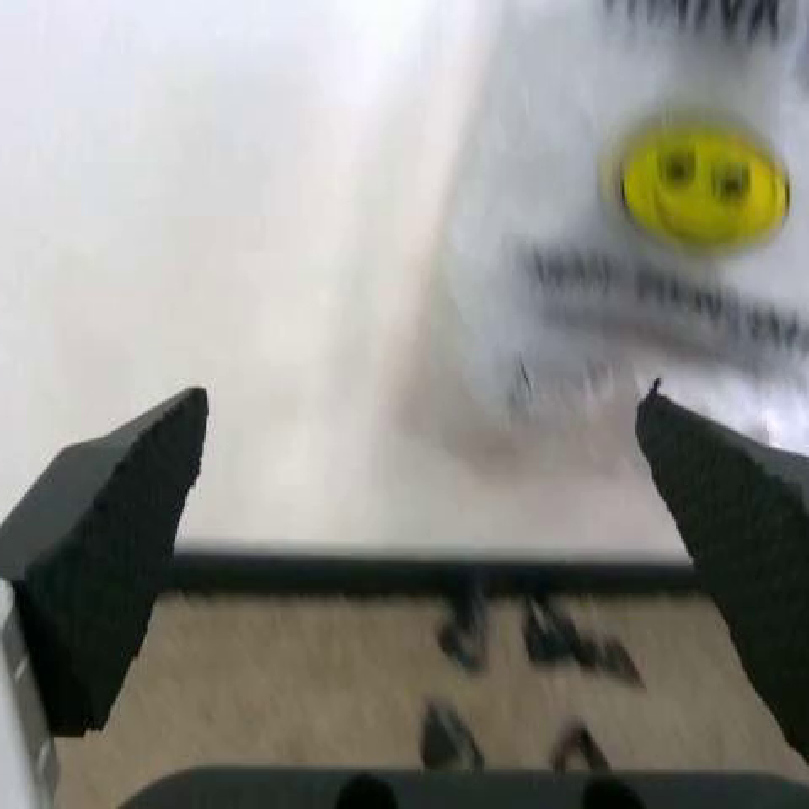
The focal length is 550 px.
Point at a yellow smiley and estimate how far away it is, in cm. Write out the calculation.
Location: (698, 181)
Opposite edges: (619, 186), (787, 186)
Apparent span = 787 − 619 = 168 px
Real span ≈ 10.5 cm
Depth = focal length × real span ÷ apparent span = 550 × 10.5 ÷ 168 = 34.4 cm
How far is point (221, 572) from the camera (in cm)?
51.8
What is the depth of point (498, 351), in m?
0.39
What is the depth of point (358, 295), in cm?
40.8
